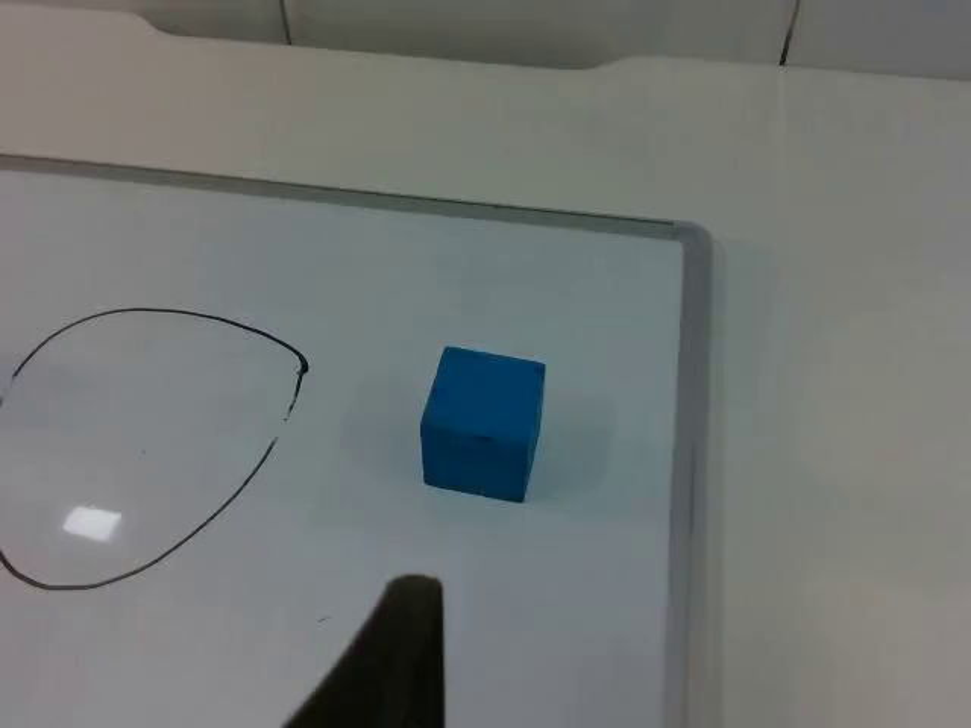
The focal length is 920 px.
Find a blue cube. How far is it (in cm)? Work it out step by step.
Location: (483, 410)
Endpoints: (468, 491), (493, 354)
Size in pixels = sqrt((493 - 468)^2 + (491 - 354)^2) = 139 px
Real size ≈ 6.8 cm
Distance from the camera = focal length * real size / size in pixels = 920 * 6.8 / 139 = 45.0 cm
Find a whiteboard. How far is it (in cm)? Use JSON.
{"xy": [140, 416], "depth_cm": 48.2}
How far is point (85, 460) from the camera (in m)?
0.463
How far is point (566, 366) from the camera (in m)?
0.509
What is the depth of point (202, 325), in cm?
52.5
